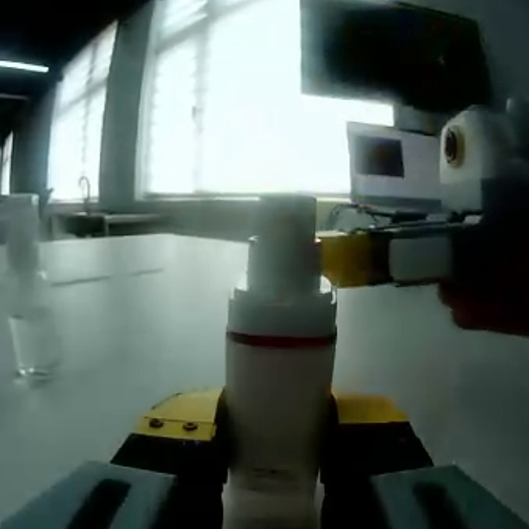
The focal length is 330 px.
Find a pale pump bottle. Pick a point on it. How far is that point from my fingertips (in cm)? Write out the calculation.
Where the fingertips would meet: pixel (252, 382), depth ≈ 12.4 cm
Pale pump bottle: pixel (283, 308), depth ≈ 8.7 cm
Forward = object depth − fingertip depth = 8.7 − 12.4 = -3.7 cm
Right of the fingertips ≈ 0.9 cm
Down from the fingertips ≈ -3.6 cm
Total distance = √(forward² + right² + down²) = √((-3.7)² + 0.9² + (-3.6)²) = 5.2 cm
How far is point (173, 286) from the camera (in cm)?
50.8
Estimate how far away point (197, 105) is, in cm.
180.9
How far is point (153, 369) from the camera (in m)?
0.221
